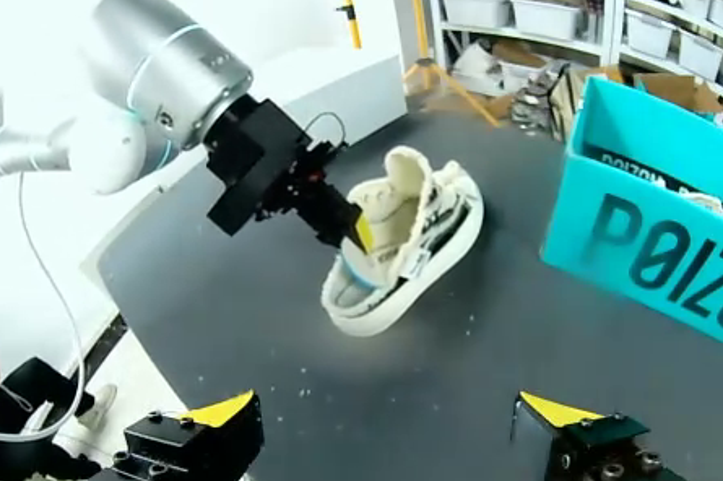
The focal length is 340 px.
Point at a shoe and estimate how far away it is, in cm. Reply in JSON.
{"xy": [426, 215], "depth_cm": 33.7}
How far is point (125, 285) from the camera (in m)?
0.489
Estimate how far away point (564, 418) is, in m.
0.087
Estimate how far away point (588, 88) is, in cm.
39.7
